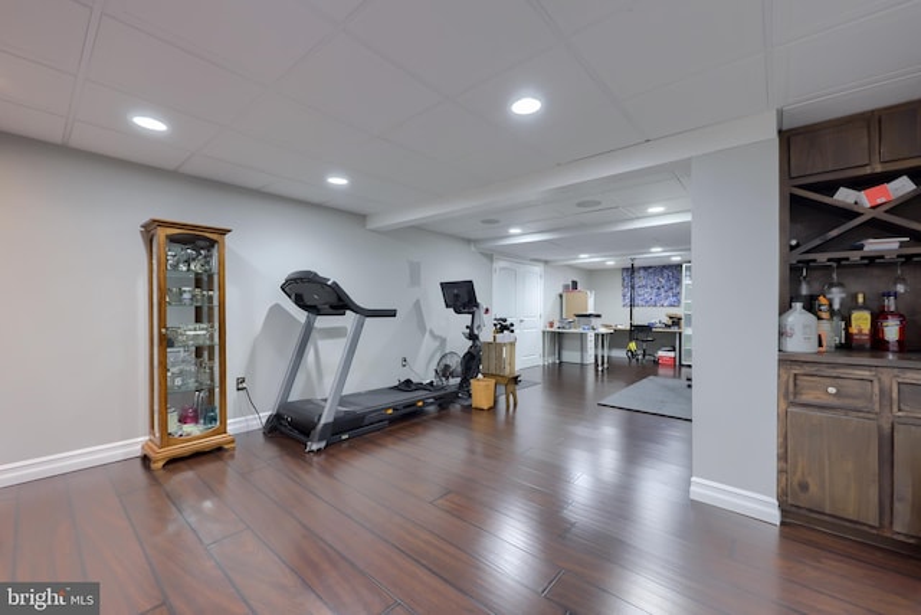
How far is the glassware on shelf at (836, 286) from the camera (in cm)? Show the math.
Endpoints: (833, 263), (839, 307)
True span ≈ 28.1 cm
Span in pixels = sqrt((839 - 833)^2 + (307 - 263)^2) = 44 px
Focal length ≈ 370 px
Depth = focal length * true span / span in pixels = 370 * 28.1 / 44 = 236.3 cm
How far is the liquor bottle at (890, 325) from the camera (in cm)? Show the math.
Endpoints: (892, 291), (888, 352)
True span ≈ 34.9 cm
Span in pixels = sqrt((892 - 888)^2 + (352 - 291)^2) = 61 px
Depth = focal length * true span / span in pixels = 370 * 34.9 / 61 = 211.7 cm
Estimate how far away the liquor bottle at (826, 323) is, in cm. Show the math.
Endpoints: (821, 294), (827, 351)
True span ≈ 34.3 cm
Span in pixels = sqrt((827 - 821)^2 + (351 - 294)^2) = 57 px
Depth = focal length * true span / span in pixels = 370 * 34.3 / 57 = 222.6 cm
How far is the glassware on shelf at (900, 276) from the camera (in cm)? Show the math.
Endpoints: (897, 261), (903, 294)
True span ≈ 19.8 cm
Span in pixels = sqrt((903 - 897)^2 + (294 - 261)^2) = 34 px
Depth = focal length * true span / span in pixels = 370 * 19.8 / 34 = 215.5 cm
